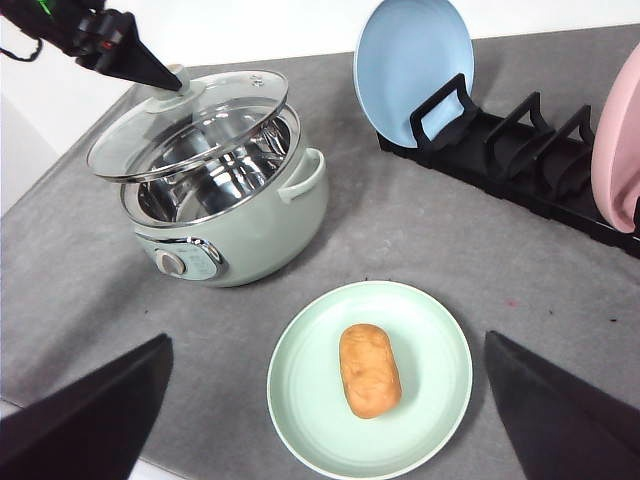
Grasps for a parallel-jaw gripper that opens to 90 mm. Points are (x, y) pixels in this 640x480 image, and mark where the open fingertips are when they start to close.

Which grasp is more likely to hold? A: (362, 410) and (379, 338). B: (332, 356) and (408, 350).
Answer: B

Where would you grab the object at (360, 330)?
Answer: [[335, 380], [409, 365]]

